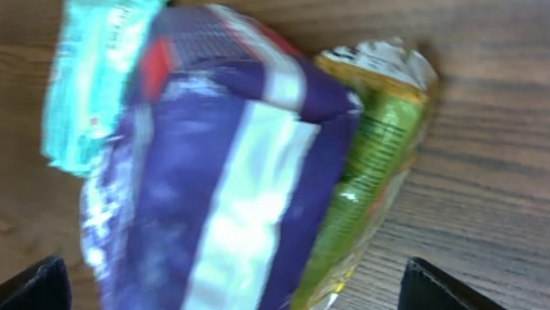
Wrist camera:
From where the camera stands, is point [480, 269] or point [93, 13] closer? Point [480, 269] is nearer the lens.
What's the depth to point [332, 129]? The depth is 0.111 m.
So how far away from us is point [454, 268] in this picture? 0.188 m from the camera.
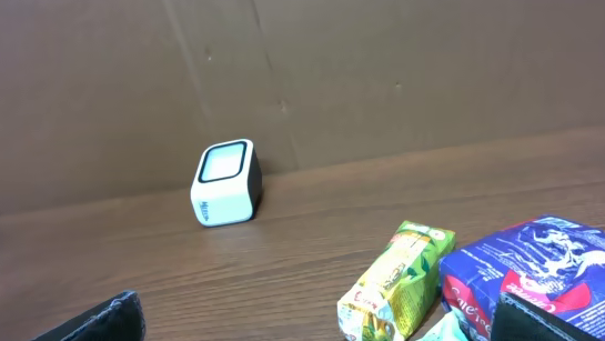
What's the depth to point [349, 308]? The depth is 0.277 m.
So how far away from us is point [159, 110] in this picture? 0.671 m from the camera.
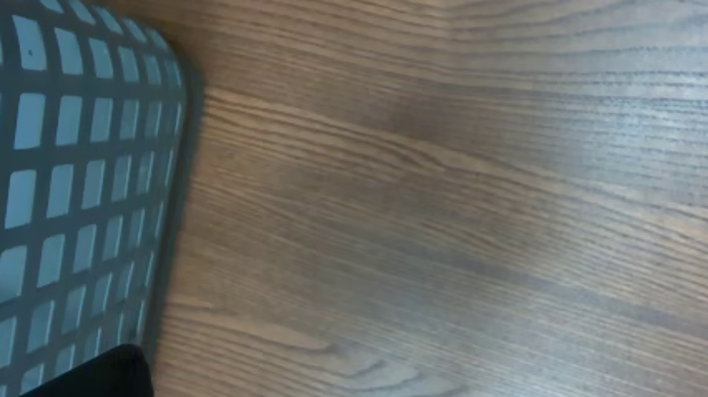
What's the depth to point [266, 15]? The depth is 0.391 m.
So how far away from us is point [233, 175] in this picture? 0.417 m from the camera.
